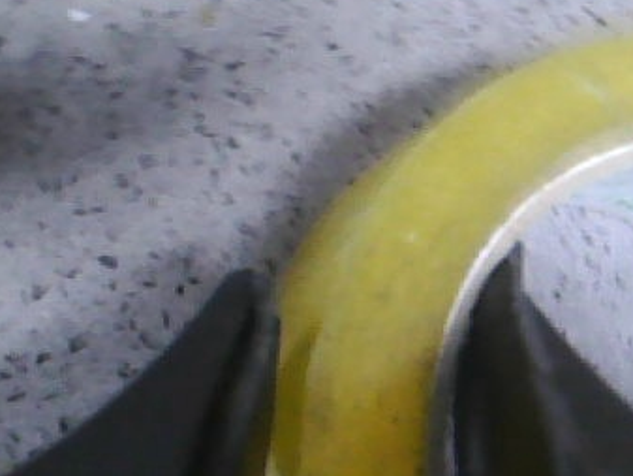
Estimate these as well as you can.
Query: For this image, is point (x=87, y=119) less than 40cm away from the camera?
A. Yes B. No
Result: A
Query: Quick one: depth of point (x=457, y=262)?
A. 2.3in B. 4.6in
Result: B
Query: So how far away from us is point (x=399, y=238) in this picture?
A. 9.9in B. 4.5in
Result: B
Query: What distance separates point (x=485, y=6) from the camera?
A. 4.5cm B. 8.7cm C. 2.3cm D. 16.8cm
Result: D
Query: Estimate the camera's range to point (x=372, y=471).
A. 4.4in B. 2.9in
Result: A
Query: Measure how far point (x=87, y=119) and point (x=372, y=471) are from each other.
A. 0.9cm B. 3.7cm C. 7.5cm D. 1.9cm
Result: C
